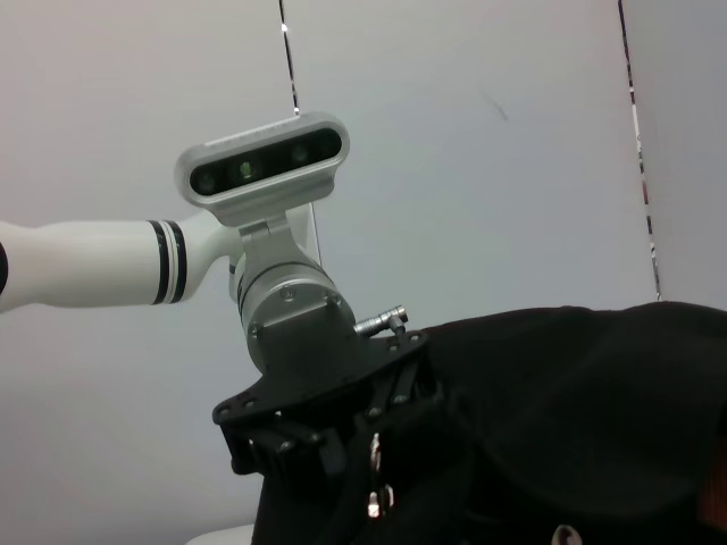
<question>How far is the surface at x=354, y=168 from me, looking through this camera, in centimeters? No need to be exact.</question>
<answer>79 centimeters</answer>
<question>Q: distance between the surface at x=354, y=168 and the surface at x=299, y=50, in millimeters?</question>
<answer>145 millimeters</answer>
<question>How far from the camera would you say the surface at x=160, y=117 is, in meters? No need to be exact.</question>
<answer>0.76 meters</answer>
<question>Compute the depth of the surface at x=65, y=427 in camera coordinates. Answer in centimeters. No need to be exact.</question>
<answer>77 centimeters</answer>
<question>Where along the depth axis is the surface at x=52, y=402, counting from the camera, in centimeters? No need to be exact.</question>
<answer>76 centimeters</answer>
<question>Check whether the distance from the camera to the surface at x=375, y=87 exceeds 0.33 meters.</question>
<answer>yes</answer>
